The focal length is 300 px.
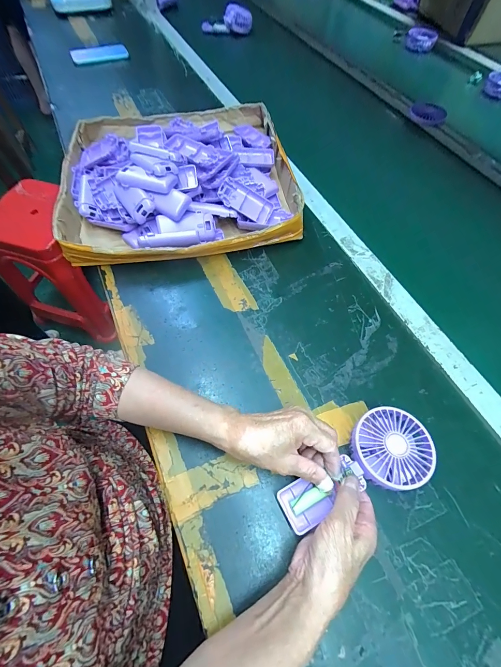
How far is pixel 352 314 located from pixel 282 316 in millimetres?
111

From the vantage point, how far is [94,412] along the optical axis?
0.344 metres

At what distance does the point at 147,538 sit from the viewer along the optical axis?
357mm

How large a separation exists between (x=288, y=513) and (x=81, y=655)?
0.640 ft

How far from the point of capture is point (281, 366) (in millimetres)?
425

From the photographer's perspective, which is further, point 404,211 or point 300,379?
point 404,211

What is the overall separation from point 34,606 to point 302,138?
170.3cm

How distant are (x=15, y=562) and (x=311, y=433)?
24.6 centimetres

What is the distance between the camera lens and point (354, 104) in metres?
1.029

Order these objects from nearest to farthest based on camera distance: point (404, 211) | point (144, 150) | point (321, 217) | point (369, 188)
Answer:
point (144, 150), point (321, 217), point (404, 211), point (369, 188)

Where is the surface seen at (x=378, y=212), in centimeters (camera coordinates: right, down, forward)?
(42.7, -40.5, 100.2)

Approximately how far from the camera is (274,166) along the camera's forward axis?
2.018 feet

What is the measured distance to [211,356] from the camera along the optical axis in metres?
0.428

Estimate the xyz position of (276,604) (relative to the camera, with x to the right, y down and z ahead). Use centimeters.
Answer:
(2.2, 23.6, 26.2)

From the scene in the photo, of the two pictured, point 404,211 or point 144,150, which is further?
point 404,211

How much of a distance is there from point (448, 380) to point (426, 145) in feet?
2.410

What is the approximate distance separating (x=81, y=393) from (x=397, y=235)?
0.964 meters

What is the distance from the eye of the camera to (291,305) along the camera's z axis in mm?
477

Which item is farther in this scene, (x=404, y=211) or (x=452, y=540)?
(x=404, y=211)

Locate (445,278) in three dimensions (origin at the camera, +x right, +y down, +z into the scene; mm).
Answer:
(560, -159, 864)

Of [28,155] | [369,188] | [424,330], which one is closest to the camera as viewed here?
[424,330]

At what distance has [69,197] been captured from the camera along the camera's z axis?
1.742 feet

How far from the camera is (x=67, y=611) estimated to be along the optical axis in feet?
0.717
